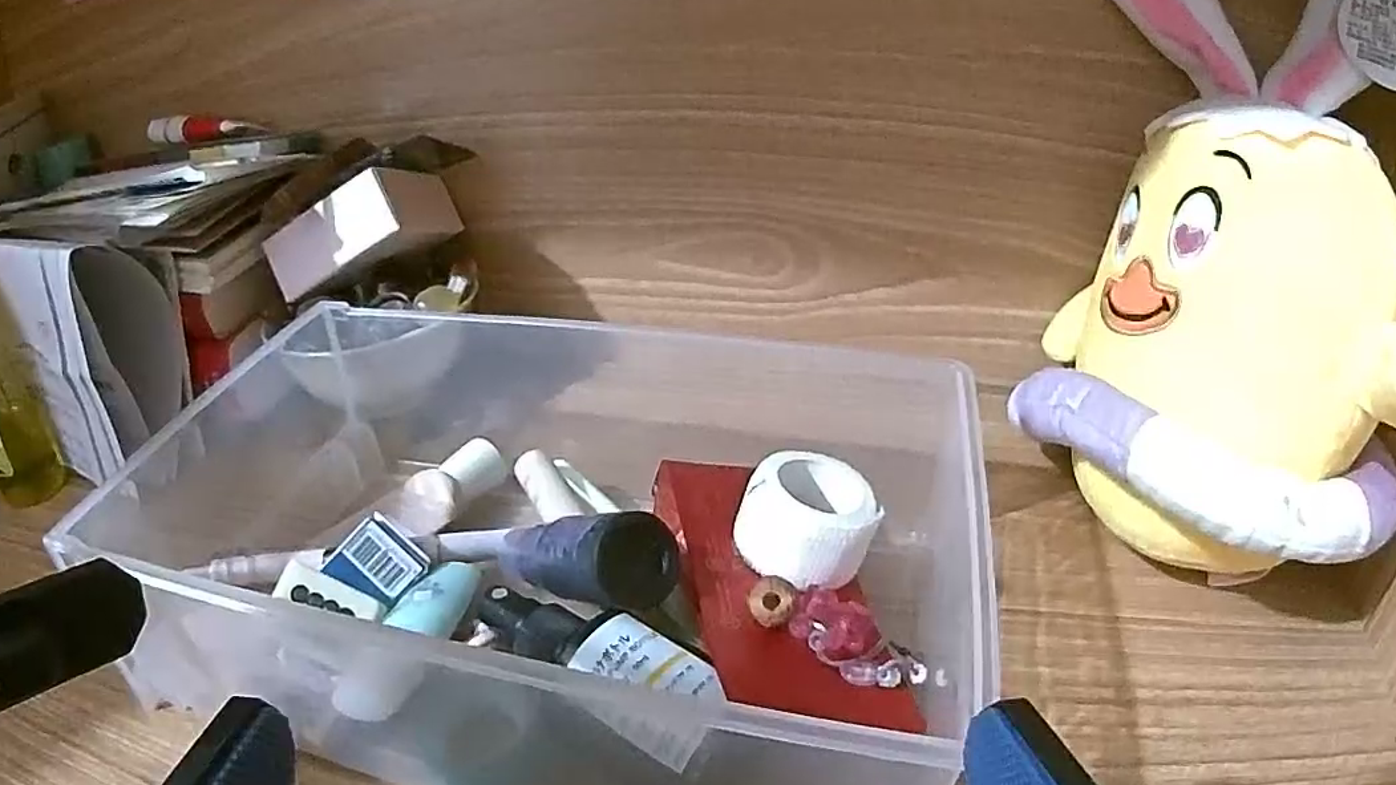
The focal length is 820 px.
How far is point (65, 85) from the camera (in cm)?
40.4
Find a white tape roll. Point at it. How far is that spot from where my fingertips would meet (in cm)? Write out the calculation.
Where the fingertips would meet: at (630, 710), depth ≈ 12.9 cm
White tape roll: at (812, 514), depth ≈ 22.2 cm
Forward = object depth - fingertip depth = 22.2 - 12.9 = 9.3 cm
Right of the fingertips ≈ 5.1 cm
Down from the fingertips ≈ -2.8 cm
Distance = √(forward² + right² + down²) = √(9.3² + 5.1² + (-2.8)²) = 11.0 cm
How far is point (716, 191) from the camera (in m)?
0.369
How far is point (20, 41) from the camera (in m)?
0.390
